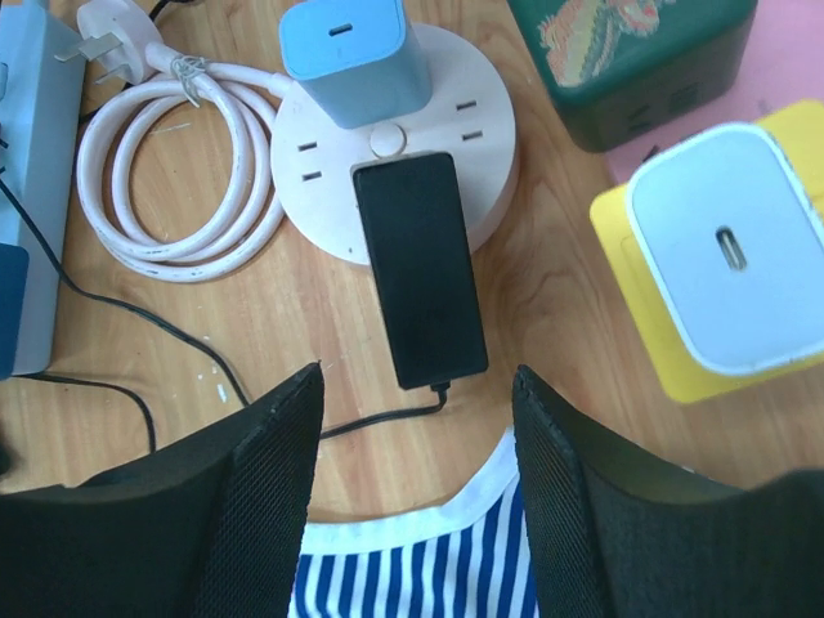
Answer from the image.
camera frame is x right, y up, z backward. where is the black plug adapter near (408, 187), in centimetres?
(-0.9, 3.5, -16.2)
camera frame is x right, y up, z backward. where is the white plug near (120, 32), in centimetres?
(-14.2, 12.2, -24.5)
